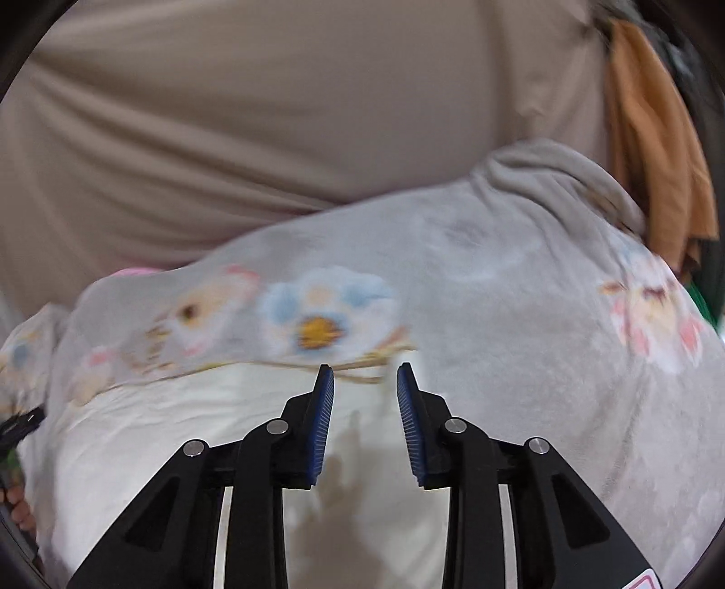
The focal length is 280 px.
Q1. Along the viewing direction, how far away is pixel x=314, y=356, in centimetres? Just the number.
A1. 29.9

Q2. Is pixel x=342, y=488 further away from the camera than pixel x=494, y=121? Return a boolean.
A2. False

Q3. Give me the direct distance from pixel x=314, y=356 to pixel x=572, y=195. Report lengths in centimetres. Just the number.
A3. 50.0

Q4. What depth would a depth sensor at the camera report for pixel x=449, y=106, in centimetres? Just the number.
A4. 41.2

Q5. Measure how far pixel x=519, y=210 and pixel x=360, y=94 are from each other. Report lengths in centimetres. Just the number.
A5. 33.2

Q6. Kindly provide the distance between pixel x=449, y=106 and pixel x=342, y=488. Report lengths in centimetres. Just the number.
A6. 59.2

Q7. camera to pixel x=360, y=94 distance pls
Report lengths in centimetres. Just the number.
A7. 37.1

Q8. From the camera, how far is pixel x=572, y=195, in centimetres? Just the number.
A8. 37.3

